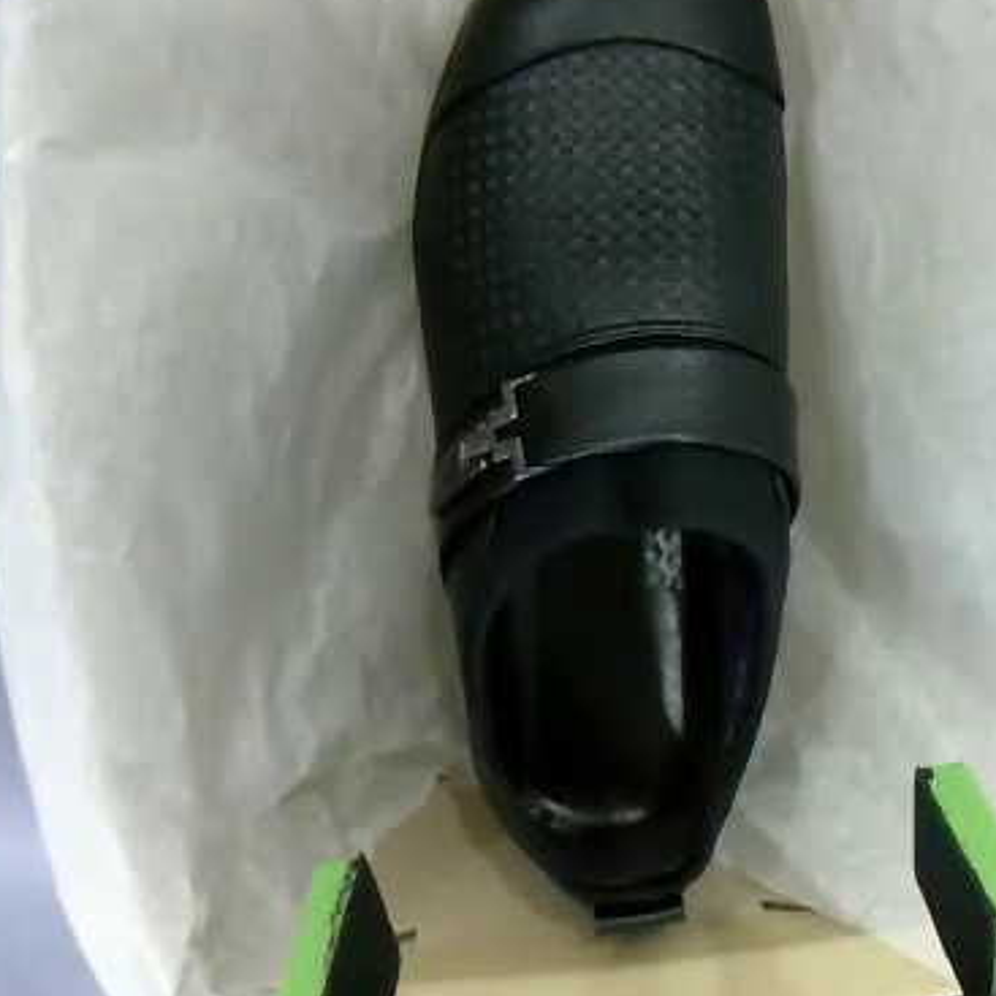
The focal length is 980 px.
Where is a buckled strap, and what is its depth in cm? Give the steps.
Pixel: (611, 400)
Opposite edges: (449, 447), (793, 420)
Span in pixels = √((793 − 449)² + (447 − 420)²) = 345 px
Physical span ≈ 7.4 cm
Depth = focal length × physical span / span in pixels = 980 × 7.4 / 345 = 21.0 cm
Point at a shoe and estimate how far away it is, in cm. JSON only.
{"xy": [601, 188], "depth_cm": 19.6}
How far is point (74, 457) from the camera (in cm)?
15.6
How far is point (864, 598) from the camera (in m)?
0.237
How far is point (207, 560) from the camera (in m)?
0.200
